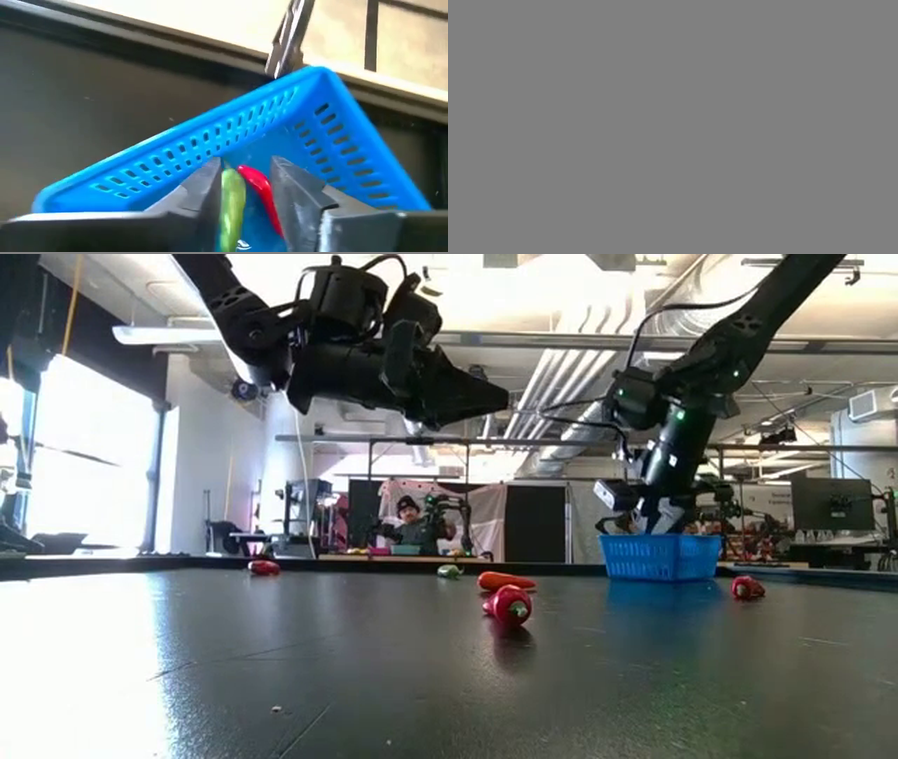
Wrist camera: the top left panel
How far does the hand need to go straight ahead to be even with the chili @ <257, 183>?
Roughly 30 millimeters ahead of the tips.
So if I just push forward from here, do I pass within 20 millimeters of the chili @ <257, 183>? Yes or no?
no
